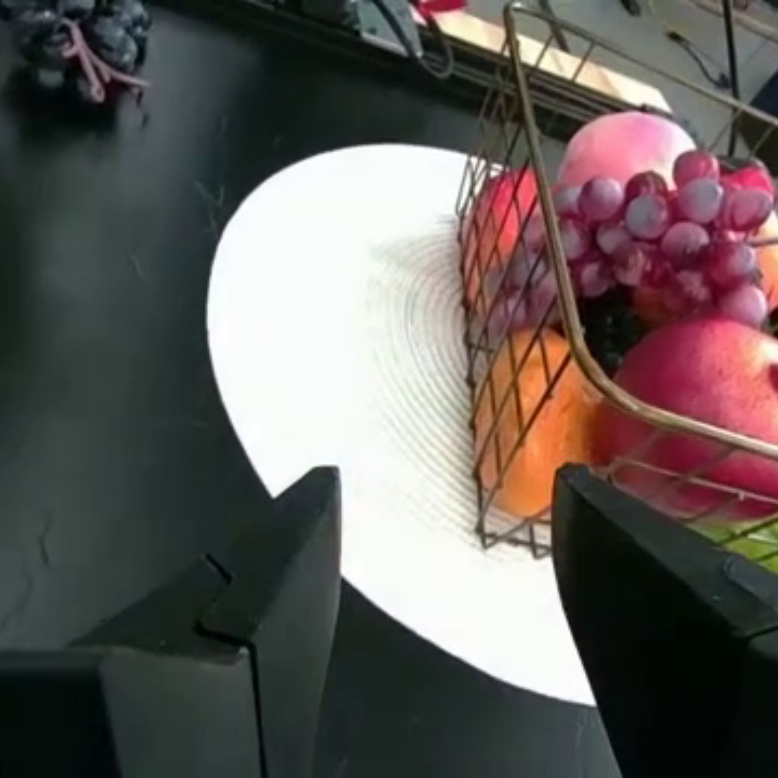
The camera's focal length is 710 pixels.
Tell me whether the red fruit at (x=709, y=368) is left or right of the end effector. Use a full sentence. In the photo, the red fruit at (x=709, y=368) is found to the right of the gripper.
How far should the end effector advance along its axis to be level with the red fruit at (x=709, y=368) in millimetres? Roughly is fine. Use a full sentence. Looking down the gripper's axis, the fingertips are behind the red fruit at (x=709, y=368) by 135 mm.
